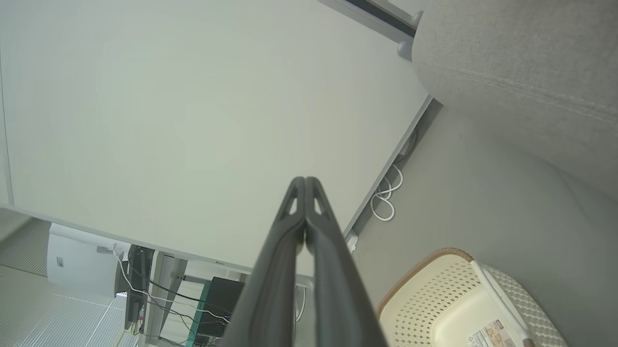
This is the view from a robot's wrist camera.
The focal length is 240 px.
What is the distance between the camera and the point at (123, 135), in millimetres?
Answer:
693 mm.
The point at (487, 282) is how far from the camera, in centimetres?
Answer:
32.8 cm.
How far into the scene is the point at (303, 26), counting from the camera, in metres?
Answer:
0.605 m.
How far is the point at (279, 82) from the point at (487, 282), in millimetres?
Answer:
630 mm.
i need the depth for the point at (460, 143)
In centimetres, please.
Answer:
63.6 cm.
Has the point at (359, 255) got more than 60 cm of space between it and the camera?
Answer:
Yes.
